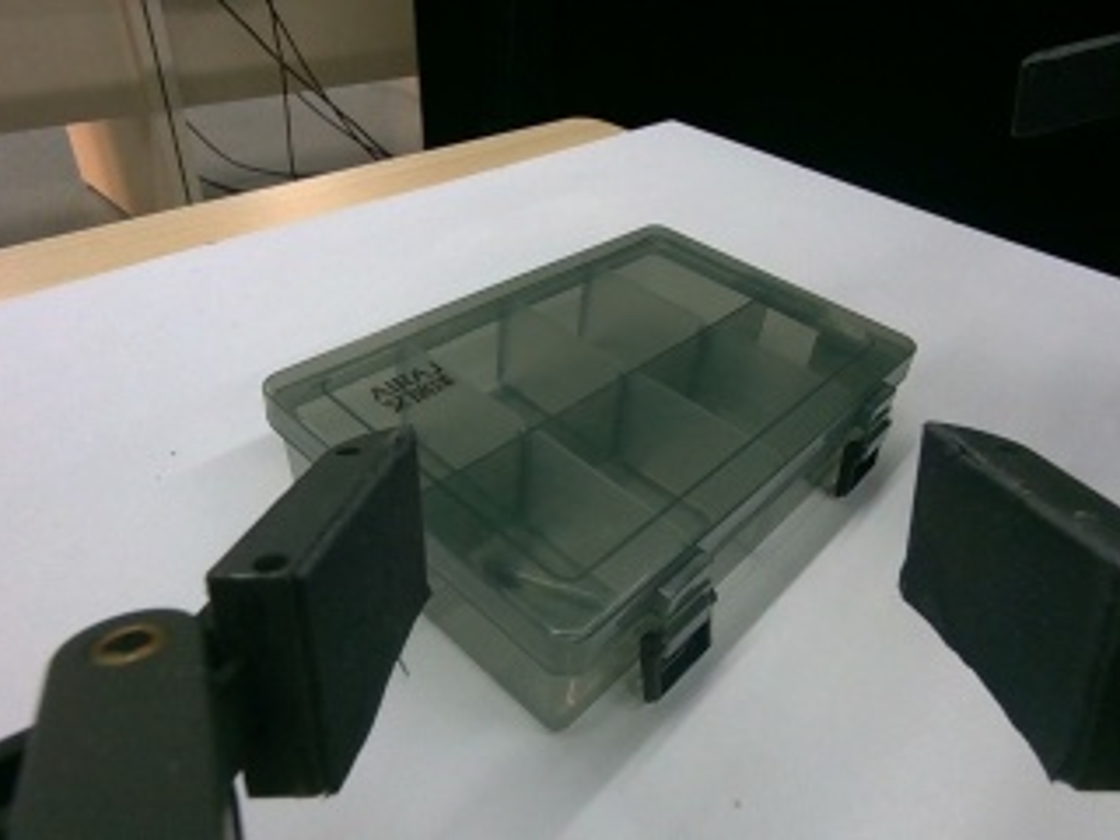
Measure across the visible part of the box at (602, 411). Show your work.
True size ≈ 15.2 cm
Endpoints: (483, 292), (780, 589)
Size in pixels = √((780 - 483)² + (589 - 292)²) = 420 px
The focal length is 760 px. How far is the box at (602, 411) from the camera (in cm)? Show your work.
Depth = focal length · true size / size in pixels = 760 · 15.2 / 420 = 27.5 cm
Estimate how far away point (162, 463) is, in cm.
26.2
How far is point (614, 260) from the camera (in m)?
0.334
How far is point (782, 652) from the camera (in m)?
0.230
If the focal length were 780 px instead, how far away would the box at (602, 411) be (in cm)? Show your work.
Depth = focal length · true size / size in pixels = 780 · 15.2 / 420 = 28.2 cm
